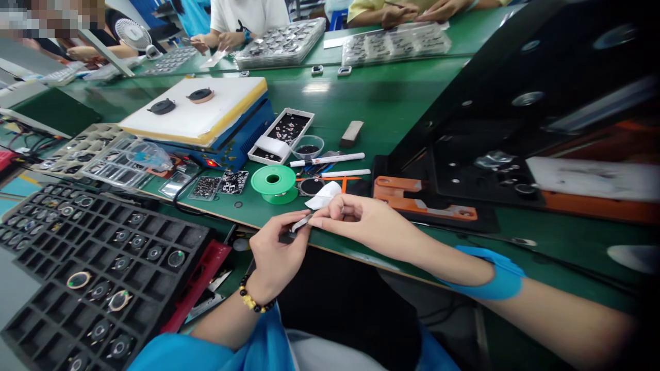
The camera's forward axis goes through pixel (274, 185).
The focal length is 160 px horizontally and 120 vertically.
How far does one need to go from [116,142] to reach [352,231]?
28.12 inches

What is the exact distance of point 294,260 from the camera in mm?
216

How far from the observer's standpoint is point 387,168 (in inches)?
11.15

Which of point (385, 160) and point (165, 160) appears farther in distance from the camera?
point (165, 160)

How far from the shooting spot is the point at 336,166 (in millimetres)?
322

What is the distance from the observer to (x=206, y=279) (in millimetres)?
450

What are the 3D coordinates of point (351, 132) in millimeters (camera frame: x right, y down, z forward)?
(155, -141, 322)

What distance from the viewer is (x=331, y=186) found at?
279 mm

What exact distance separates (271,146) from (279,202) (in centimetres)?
14.5

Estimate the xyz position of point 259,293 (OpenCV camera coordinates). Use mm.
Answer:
(-21, 202, 225)

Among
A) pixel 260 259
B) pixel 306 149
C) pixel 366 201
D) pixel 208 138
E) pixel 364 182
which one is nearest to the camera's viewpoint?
pixel 366 201

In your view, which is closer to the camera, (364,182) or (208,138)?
(208,138)

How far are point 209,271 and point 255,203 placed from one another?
347 mm

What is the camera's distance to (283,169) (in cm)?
26.4

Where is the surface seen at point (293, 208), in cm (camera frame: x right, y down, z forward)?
(3.7, 5.7, 29.8)

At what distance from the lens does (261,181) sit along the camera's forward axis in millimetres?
261

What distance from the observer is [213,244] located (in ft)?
1.638

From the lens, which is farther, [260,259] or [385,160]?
[385,160]

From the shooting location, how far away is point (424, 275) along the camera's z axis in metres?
0.205

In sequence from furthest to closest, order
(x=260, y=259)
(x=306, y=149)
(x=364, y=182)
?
(x=306, y=149) → (x=364, y=182) → (x=260, y=259)

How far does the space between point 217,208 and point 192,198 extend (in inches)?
2.71

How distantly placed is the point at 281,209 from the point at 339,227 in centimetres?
12.9

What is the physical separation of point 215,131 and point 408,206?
32.4cm
